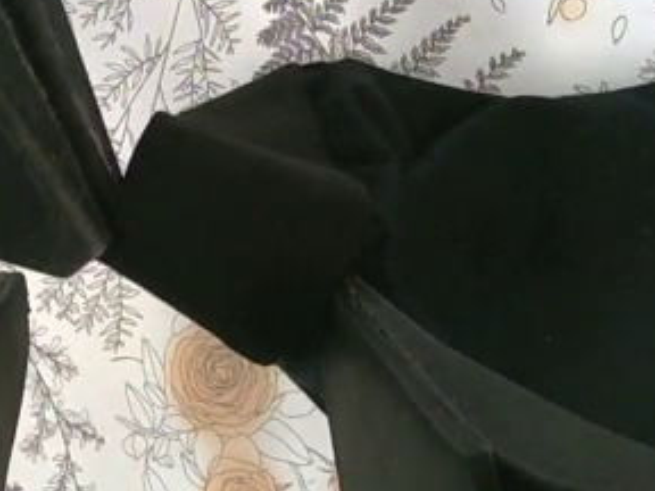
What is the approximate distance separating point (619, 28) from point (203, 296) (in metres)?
0.185

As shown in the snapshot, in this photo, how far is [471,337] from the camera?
9.41 inches

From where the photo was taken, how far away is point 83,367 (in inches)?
12.44

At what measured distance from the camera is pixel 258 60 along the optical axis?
298 mm

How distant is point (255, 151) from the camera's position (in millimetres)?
136

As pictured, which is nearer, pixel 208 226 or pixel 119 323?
pixel 208 226

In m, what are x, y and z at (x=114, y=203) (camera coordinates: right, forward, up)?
(-0.031, 0.128, 0.006)

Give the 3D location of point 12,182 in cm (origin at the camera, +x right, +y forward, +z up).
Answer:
(-4.0, 10.9, 0.8)

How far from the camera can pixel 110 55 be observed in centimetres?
31.3

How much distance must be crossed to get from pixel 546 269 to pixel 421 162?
42 millimetres

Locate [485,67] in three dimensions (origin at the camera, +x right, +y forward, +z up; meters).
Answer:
(0.047, 0.280, 0.055)

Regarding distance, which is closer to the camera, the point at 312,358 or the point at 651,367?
the point at 312,358

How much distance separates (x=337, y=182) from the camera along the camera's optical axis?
0.139 metres

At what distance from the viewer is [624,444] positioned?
8.7 centimetres

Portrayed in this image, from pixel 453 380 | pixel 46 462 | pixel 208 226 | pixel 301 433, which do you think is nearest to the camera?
pixel 453 380

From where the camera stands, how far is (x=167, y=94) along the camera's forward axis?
12.09 inches

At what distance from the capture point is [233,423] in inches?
11.86

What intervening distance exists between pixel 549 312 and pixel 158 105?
14.8 cm

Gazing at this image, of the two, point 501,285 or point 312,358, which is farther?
point 501,285

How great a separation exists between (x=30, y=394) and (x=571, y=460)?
27.8 cm

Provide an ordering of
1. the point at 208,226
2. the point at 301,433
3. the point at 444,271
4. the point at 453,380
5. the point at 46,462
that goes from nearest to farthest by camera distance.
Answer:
the point at 453,380, the point at 208,226, the point at 444,271, the point at 301,433, the point at 46,462

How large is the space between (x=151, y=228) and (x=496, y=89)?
6.82 inches
